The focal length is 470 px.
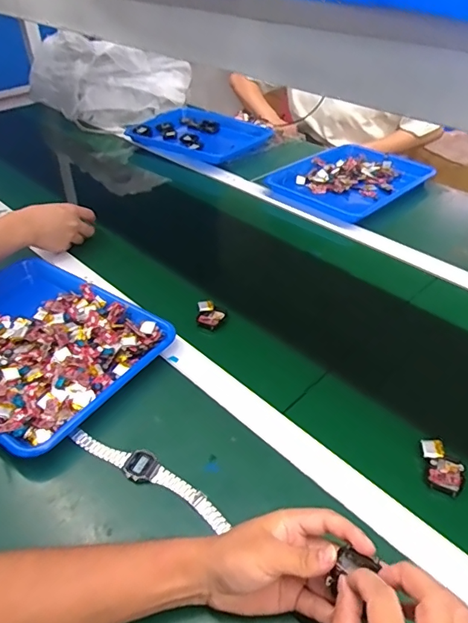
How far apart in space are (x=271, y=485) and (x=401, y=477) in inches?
5.41

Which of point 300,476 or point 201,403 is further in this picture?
point 201,403

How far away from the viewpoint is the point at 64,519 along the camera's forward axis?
0.467 m

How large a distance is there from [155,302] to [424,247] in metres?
0.562

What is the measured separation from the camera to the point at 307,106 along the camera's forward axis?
131.4 cm

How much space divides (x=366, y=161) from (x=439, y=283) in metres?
0.433

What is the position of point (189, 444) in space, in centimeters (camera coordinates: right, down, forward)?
(-5.0, 14.8, 52.4)

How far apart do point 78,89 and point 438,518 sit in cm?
121.9

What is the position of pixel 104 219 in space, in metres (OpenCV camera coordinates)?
(-0.482, -0.342, 1.758)

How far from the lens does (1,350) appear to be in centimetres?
61.1

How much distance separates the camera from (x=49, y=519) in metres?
0.467

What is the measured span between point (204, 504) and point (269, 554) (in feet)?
0.409

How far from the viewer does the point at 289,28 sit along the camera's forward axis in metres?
0.314

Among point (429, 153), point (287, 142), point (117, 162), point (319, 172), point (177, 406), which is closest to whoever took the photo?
point (177, 406)

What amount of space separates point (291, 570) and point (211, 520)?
12.4cm

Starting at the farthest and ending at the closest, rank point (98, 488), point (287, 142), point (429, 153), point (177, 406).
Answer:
point (429, 153), point (287, 142), point (177, 406), point (98, 488)

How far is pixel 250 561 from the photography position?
1.187 feet

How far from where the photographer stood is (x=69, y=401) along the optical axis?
557 mm

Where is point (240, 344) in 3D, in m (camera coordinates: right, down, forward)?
(0.009, 0.046, 0.654)

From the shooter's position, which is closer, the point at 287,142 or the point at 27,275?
the point at 27,275

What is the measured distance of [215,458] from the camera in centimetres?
51.6

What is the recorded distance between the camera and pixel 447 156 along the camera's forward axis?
211.7 cm

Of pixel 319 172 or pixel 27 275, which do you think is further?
pixel 319 172
